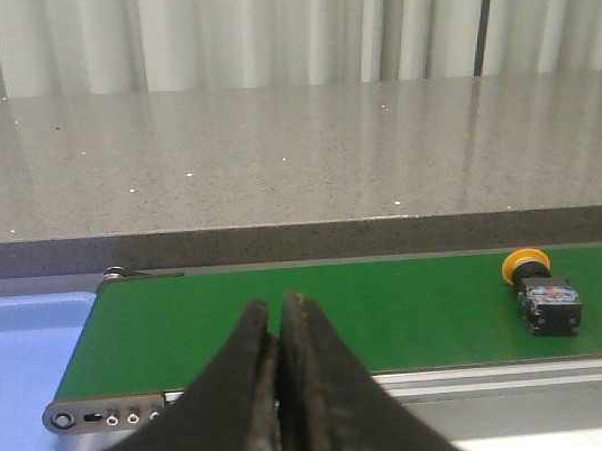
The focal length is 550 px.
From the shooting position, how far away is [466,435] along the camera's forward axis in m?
0.431

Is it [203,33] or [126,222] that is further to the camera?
[203,33]

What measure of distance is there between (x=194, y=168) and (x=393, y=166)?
25.2 centimetres

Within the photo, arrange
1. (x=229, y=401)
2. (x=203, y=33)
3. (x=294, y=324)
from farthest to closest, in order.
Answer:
1. (x=203, y=33)
2. (x=294, y=324)
3. (x=229, y=401)

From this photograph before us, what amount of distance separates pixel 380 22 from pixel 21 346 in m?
0.897

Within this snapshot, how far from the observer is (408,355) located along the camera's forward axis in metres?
0.406

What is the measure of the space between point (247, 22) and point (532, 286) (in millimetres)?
820

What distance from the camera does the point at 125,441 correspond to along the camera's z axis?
2.53 inches

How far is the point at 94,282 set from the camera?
557mm

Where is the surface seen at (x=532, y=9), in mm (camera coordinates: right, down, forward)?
(471, -440, 1137)

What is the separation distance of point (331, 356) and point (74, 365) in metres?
0.369

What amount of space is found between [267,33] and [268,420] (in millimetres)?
1115

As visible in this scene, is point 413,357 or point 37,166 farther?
point 37,166

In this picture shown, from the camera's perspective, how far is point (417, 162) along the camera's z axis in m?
0.701

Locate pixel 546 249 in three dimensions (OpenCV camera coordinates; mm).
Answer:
(256, 25, 589)

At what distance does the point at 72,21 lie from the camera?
1.058 m

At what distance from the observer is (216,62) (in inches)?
44.93

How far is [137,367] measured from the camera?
0.401m

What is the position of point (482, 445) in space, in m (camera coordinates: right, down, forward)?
(0.135, 0.165, 0.423)

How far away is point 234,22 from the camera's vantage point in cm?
108.7

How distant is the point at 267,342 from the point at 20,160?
0.752 metres

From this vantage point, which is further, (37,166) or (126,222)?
(37,166)

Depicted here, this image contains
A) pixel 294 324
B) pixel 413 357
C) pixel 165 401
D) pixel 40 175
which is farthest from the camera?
pixel 40 175
